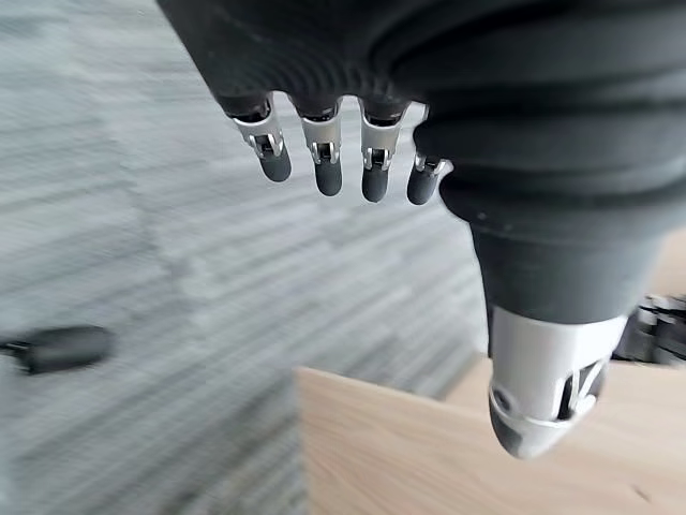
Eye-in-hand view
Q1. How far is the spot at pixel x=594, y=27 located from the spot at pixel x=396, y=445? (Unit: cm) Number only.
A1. 52.8

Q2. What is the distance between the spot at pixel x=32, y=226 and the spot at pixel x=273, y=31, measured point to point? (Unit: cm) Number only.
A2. 60.2

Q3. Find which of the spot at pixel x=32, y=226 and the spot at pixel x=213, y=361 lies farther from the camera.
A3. spot at pixel x=213, y=361

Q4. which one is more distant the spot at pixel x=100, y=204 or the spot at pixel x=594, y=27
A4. spot at pixel x=100, y=204

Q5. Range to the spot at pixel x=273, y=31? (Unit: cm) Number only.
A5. 6.7

